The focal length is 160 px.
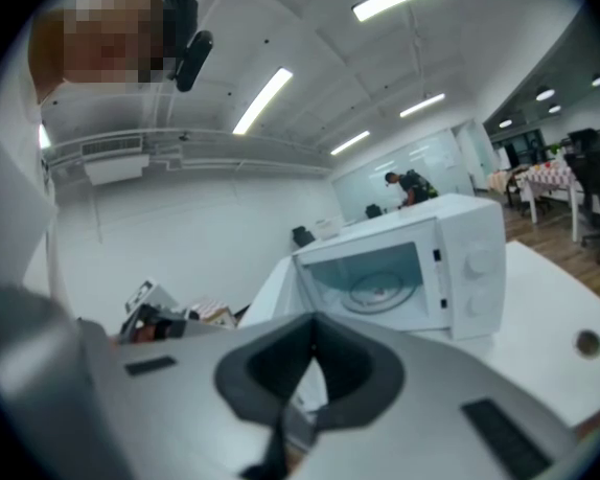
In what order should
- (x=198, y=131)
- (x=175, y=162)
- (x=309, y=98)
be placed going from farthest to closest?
(x=309, y=98)
(x=175, y=162)
(x=198, y=131)

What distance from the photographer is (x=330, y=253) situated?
352 mm

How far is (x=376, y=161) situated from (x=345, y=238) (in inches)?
213.32

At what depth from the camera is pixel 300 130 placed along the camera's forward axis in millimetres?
4100

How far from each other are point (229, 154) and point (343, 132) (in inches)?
145.30

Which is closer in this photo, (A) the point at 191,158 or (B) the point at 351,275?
(B) the point at 351,275

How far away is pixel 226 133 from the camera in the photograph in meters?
2.196

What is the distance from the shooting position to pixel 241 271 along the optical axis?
3.016 meters

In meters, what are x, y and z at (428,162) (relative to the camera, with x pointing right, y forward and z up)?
(3.737, 3.467, 2.292)

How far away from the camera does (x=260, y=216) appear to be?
359.6 cm

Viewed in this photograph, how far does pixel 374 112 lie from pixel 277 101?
2972mm

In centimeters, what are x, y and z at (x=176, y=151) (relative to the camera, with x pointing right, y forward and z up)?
(-215.3, 211.3, 149.5)

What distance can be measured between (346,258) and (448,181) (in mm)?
5154

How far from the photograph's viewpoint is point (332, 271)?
560mm

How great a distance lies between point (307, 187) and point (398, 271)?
4798 mm

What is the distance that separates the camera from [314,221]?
4708 mm

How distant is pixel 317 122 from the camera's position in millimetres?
3927

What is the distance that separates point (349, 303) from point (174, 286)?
2896 millimetres

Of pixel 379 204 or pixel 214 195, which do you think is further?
pixel 379 204

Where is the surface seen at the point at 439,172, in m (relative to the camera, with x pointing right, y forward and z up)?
(4.018, 3.325, 1.981)

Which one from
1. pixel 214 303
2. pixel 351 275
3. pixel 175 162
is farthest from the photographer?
pixel 175 162

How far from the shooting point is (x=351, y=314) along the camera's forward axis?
0.402 meters

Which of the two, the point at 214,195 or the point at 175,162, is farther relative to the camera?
the point at 214,195
